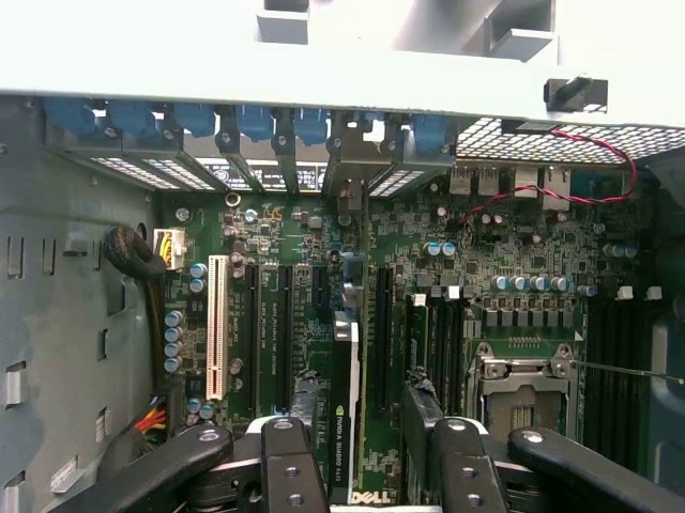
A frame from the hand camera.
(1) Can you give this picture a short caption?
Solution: Robot gripper inside an open computer case
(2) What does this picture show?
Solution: A black gripper reaches into an open metal computer case holding a green circuit board with expansion slots, a graphics card and colorful wires.
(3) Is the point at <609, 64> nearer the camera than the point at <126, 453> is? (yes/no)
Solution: no
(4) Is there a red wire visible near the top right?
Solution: Yes, there is.
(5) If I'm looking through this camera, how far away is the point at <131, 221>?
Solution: about 23 centimetres
